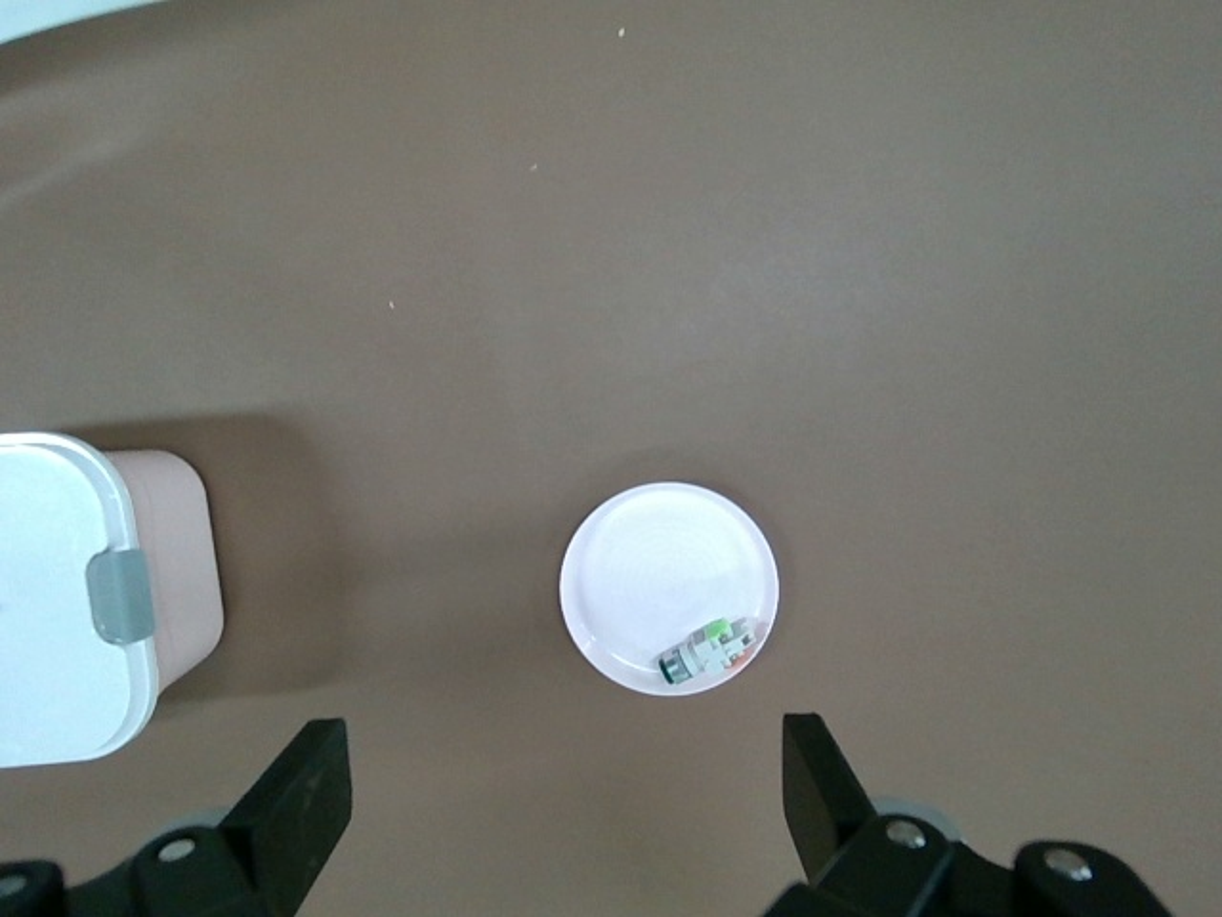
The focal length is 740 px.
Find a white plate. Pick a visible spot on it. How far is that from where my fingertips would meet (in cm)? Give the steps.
Where the fingertips would meet: at (566, 730), depth ≈ 16.4 cm
White plate: at (669, 558), depth ≈ 63.4 cm
Ahead = object depth − fingertip depth = 63.4 − 16.4 = 47.0 cm
Right of the fingertips ≈ 5.7 cm
Down from the fingertips ≈ 2.3 cm
Straight-line distance = √(ahead² + right² + down²) = √(47.0² + 5.7² + 2.3²) = 47.4 cm
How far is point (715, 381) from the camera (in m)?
0.62
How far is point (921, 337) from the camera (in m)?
0.61
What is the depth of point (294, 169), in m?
0.63
